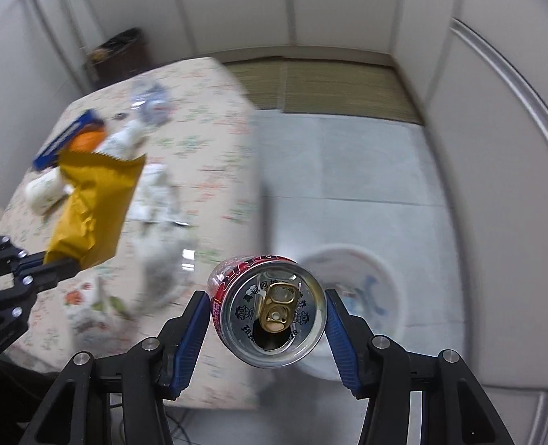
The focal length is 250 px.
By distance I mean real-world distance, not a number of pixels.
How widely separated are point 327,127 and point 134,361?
72.3cm

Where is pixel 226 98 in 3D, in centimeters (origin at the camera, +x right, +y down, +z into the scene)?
(-7.8, -21.0, 37.9)

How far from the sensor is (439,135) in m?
0.529

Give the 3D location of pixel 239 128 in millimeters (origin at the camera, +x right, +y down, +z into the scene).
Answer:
(-49, -139, 346)

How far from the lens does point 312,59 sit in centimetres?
85.7

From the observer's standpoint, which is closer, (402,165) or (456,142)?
(456,142)

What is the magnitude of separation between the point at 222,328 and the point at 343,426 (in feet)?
1.524

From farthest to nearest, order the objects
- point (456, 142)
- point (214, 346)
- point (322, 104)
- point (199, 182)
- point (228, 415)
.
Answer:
point (322, 104), point (456, 142), point (228, 415), point (199, 182), point (214, 346)

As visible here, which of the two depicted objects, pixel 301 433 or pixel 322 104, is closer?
pixel 301 433

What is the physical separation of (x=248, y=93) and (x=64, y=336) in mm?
840

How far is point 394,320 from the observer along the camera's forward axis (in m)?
0.298

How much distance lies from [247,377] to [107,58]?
96.2 cm

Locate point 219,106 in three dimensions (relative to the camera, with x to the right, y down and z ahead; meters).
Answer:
(-0.087, -0.190, 0.370)

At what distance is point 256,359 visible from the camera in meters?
0.092

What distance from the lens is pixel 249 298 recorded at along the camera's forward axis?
98 mm

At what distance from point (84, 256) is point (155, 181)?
0.137m

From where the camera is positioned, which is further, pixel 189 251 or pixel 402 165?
pixel 402 165

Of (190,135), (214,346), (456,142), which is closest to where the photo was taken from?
(214,346)

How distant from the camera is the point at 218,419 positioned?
374 mm

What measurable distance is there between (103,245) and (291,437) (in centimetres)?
47.7

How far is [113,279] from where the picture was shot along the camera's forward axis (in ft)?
0.827

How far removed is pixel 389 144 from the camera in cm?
63.7

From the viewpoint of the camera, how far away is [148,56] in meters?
0.735
